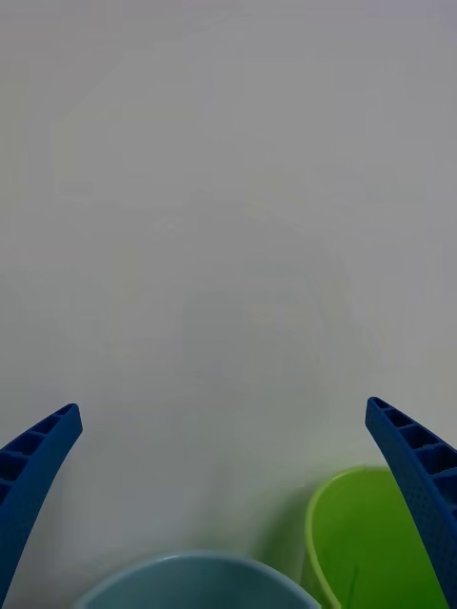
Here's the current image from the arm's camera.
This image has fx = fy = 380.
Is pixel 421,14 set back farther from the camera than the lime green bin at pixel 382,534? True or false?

False

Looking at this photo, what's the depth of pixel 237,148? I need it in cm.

21

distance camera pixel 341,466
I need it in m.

0.30

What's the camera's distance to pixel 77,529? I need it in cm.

20

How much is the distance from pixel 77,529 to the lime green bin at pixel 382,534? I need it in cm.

25

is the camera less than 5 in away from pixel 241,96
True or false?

False

